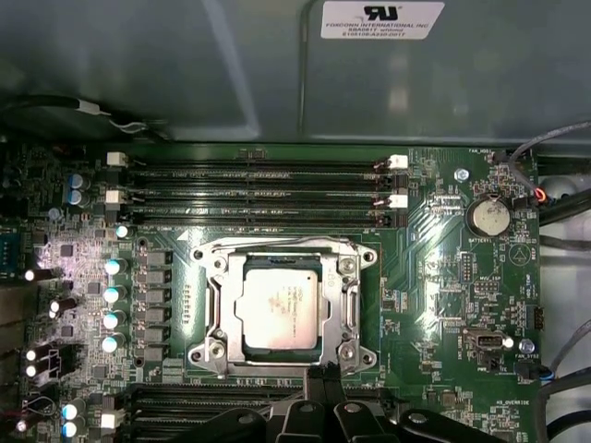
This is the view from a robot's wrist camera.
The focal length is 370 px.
The range from the camera to the cpu cover at (x=347, y=293) is 19.6 cm.
Looking through the camera, the white printed label at (x=383, y=19) is about 9.6 cm away.
The direct distance between the cpu cover at (x=347, y=293) and the white printed label at (x=383, y=19) works out to 13.5 cm.
The camera's distance to the surface at (x=119, y=329) comes out to 20.2 cm.
Taking depth into account, the surface at (x=503, y=354) and the surface at (x=523, y=192) are 9.1 cm apart.
The camera's distance to the surface at (x=559, y=333) comes out to 21.4 cm.
The z-distance from the camera to the surface at (x=165, y=240) is 20.4 cm.
